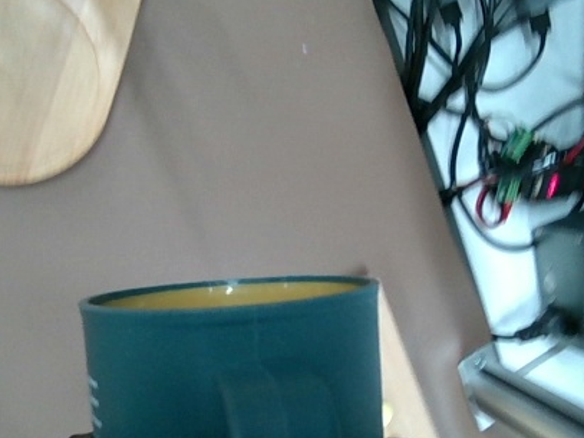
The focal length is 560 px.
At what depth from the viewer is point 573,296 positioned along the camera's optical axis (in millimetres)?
504

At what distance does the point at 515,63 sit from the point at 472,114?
62mm

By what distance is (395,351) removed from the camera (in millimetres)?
463

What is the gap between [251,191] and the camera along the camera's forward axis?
1.385 ft

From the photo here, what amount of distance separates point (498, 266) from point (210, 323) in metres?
0.464

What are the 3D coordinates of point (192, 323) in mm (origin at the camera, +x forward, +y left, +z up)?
(109, 20, -21)

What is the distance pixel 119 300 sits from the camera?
0.494 ft

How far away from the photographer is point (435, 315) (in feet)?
1.605

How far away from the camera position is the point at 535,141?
50.0 centimetres

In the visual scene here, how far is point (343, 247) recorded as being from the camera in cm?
45.3

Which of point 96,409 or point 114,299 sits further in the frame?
point 114,299

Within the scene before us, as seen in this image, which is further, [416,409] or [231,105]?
[416,409]

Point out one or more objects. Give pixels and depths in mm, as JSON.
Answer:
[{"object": "cup", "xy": [230, 432], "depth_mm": 105}]

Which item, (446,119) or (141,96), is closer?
(141,96)

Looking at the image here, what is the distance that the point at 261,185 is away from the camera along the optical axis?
424 millimetres

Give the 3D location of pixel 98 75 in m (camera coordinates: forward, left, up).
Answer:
(0.366, 0.126, 0.093)

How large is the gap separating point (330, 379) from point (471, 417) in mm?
457

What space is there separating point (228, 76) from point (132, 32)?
71 millimetres
